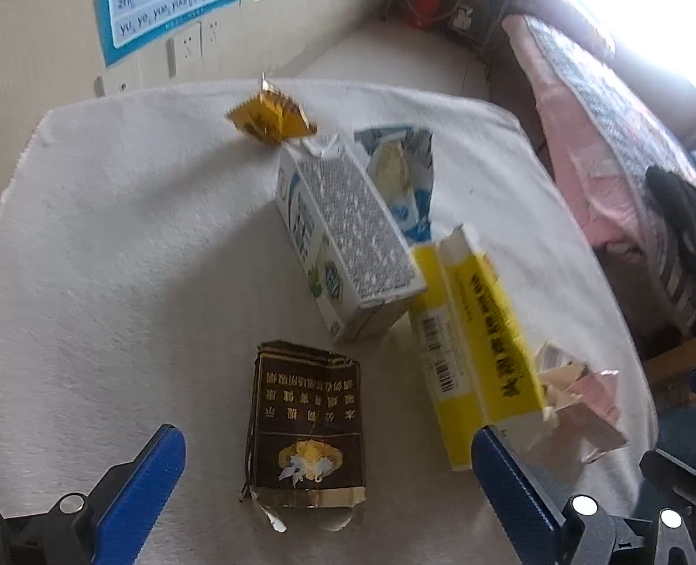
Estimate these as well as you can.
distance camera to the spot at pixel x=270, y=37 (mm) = 815
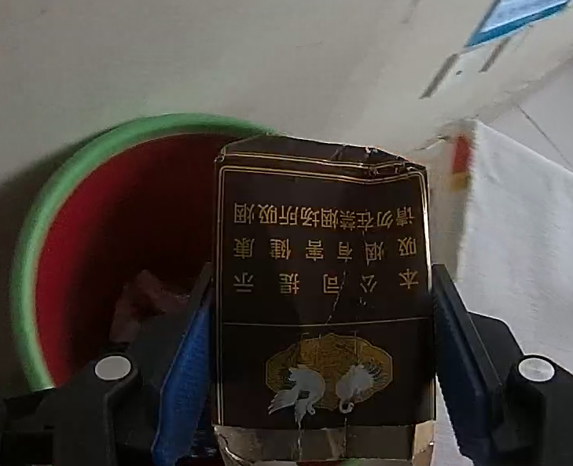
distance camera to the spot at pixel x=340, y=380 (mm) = 101
